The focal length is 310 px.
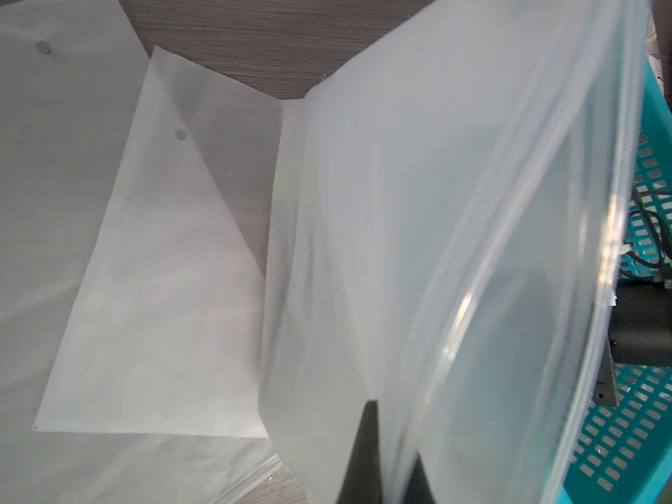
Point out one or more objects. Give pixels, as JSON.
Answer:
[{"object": "translucent zip-top bag", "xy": [453, 220]}]

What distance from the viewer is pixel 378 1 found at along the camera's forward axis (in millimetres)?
281

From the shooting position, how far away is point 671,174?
227 mm

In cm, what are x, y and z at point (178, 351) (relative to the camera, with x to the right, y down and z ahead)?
(-10.8, 6.5, 23.4)

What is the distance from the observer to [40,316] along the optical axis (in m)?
0.221

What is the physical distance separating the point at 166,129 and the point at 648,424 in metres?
0.429

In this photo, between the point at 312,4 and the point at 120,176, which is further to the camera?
the point at 312,4

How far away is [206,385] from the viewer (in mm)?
237

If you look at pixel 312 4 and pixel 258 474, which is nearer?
pixel 258 474

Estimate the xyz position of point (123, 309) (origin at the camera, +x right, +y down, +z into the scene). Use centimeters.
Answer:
(-14.0, 3.6, 22.9)

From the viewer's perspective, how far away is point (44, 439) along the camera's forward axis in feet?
0.720

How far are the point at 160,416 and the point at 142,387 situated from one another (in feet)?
0.075

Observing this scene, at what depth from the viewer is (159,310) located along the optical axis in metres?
0.232

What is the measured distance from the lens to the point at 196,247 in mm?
239

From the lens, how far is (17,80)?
223mm

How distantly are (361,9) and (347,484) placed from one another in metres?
0.332

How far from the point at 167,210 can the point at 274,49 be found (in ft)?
0.485
